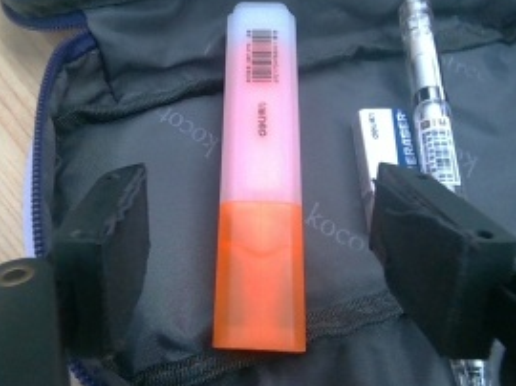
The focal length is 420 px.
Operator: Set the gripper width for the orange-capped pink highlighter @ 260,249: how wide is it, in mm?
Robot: 22 mm.
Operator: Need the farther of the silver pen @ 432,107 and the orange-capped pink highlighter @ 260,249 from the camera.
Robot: The silver pen.
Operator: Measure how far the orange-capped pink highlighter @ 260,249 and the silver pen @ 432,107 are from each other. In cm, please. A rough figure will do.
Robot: 8 cm.
